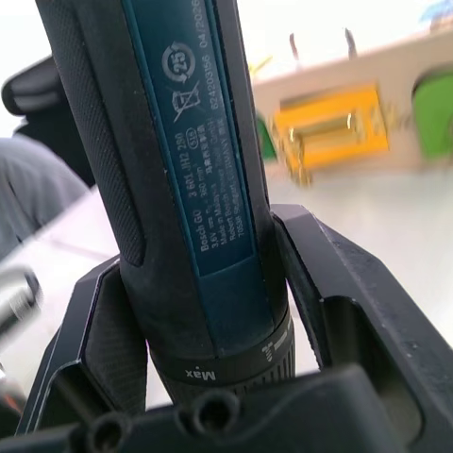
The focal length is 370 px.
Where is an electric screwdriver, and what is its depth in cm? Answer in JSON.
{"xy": [154, 73], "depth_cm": 5.7}
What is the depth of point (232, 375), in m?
0.08
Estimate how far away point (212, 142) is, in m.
0.06
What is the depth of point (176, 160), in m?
0.06
